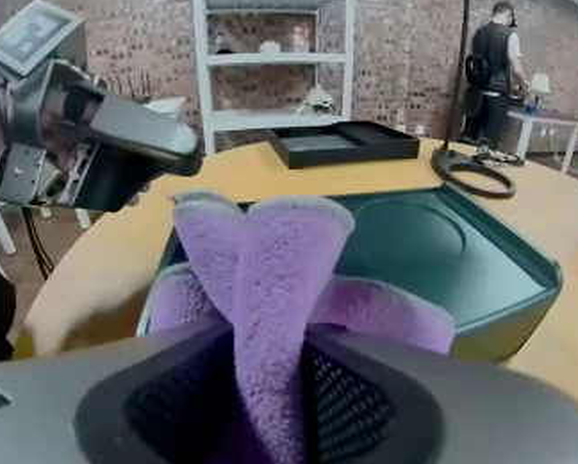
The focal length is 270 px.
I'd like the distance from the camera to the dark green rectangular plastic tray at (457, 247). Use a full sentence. The camera is separated from the dark green rectangular plastic tray at (457, 247) by 7.2 inches.
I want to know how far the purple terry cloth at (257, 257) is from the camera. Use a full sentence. The purple terry cloth at (257, 257) has a depth from the camera of 3.7 inches.
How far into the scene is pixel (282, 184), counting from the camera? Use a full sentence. Measured from the camera, pixel (282, 184) is 17.6 inches away.
